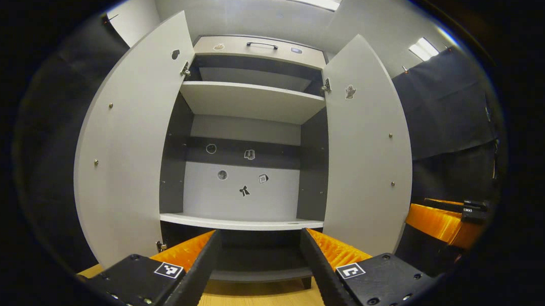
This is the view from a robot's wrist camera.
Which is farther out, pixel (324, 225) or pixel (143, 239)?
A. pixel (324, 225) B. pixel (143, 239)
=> A. pixel (324, 225)
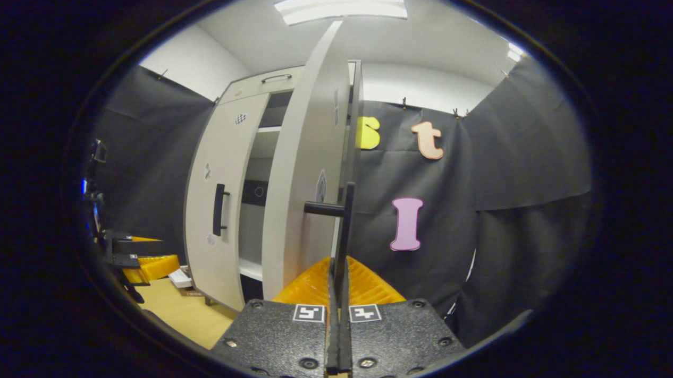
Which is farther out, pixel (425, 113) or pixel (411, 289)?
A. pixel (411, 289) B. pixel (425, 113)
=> B. pixel (425, 113)
